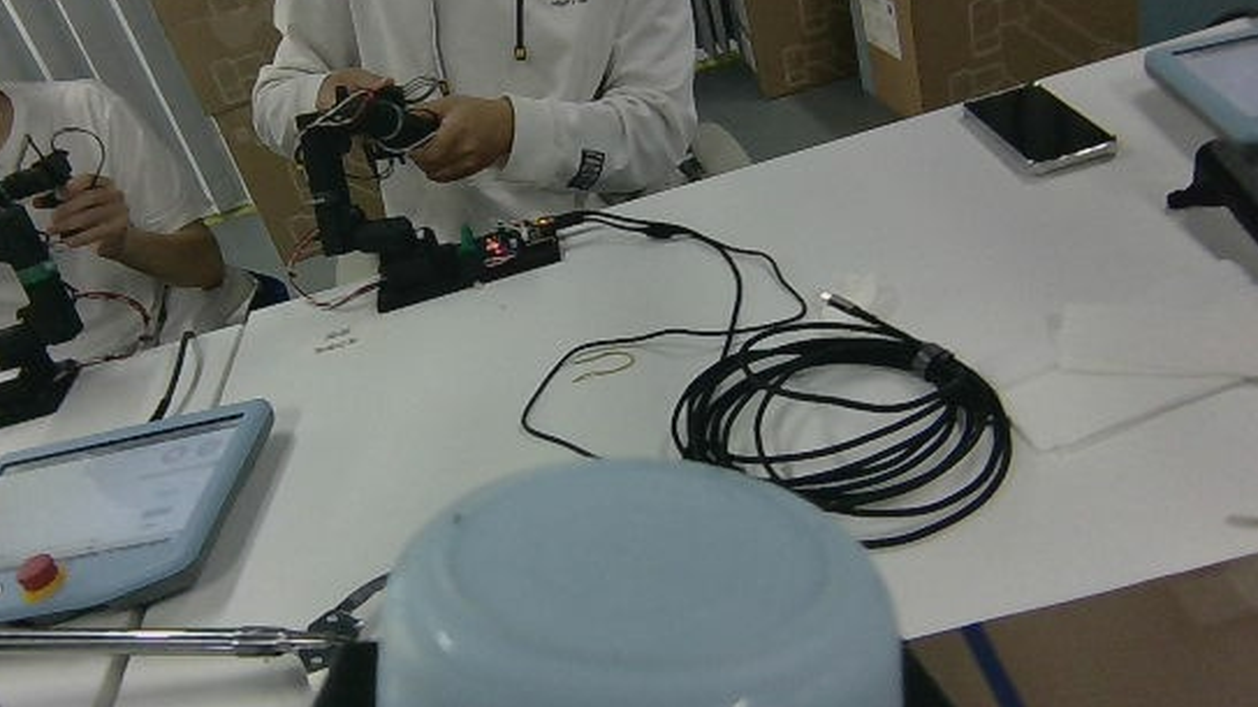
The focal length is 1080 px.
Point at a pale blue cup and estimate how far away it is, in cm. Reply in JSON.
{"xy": [640, 659], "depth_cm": 10.0}
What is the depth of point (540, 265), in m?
1.097
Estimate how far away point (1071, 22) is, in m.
2.529
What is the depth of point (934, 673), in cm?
50.2
